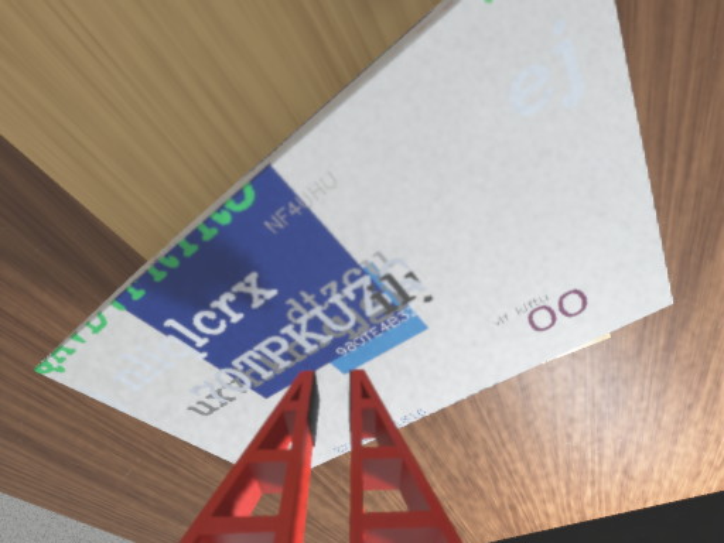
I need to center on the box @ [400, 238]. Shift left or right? Right
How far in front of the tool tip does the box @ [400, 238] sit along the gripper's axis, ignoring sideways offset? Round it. 2 cm
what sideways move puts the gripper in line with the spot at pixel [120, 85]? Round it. Left 9 cm
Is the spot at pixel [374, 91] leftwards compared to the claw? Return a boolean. False
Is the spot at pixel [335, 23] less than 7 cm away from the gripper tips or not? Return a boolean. False
